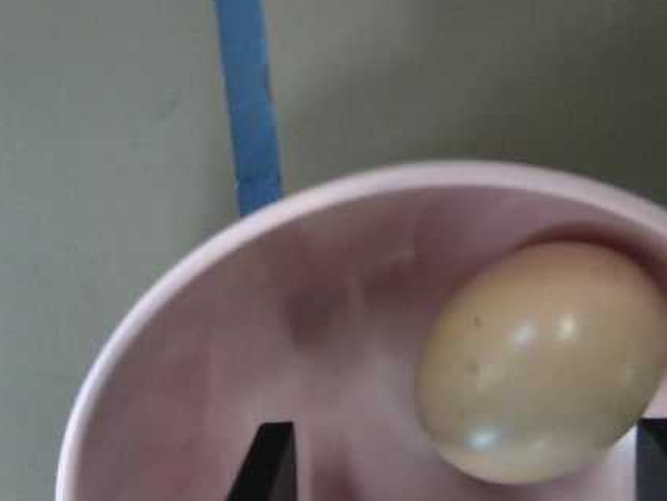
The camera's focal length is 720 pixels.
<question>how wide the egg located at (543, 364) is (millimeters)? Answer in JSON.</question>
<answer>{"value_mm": 56}</answer>
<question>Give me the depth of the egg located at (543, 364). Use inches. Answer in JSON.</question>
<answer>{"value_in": 5.4}</answer>
